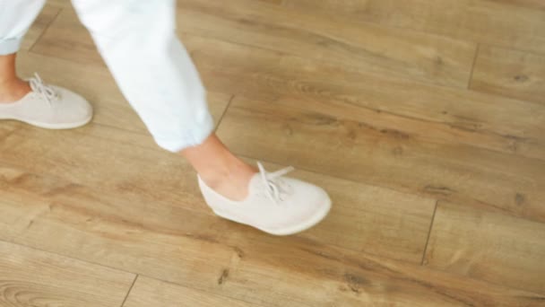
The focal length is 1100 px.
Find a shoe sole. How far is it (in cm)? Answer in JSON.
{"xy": [291, 228], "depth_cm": 209.7}
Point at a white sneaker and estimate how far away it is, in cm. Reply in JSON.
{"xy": [272, 203], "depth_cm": 209.1}
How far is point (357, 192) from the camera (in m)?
2.206
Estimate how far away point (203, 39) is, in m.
2.529
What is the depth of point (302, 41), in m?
2.526
